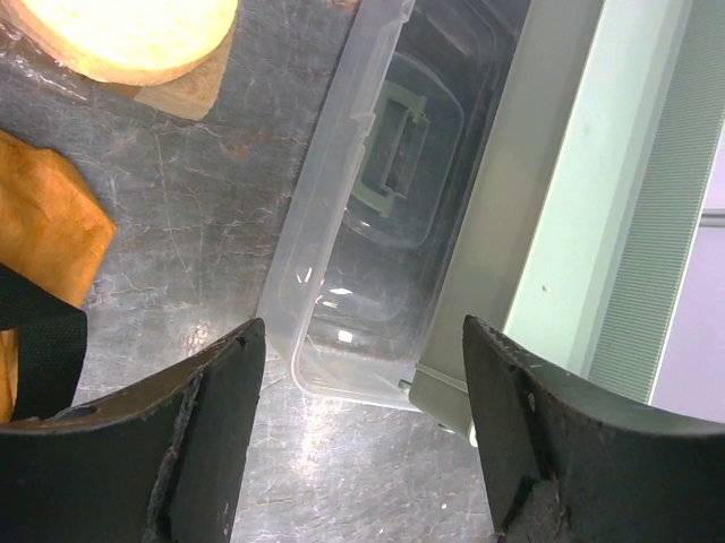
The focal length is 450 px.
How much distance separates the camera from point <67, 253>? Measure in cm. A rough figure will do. Point <67, 253> sits about 26 cm away.
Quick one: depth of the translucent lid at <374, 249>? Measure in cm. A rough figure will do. 43 cm, roughly.
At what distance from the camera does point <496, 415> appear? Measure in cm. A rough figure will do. 11 cm or so.
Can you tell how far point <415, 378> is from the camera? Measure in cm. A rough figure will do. Point <415, 378> sits about 22 cm away.
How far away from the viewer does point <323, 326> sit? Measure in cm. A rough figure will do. Point <323, 326> sits about 41 cm away.
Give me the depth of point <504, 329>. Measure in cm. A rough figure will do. I'd say 19 cm.
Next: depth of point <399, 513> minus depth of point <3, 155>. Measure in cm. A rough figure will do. Around 26 cm, I think.
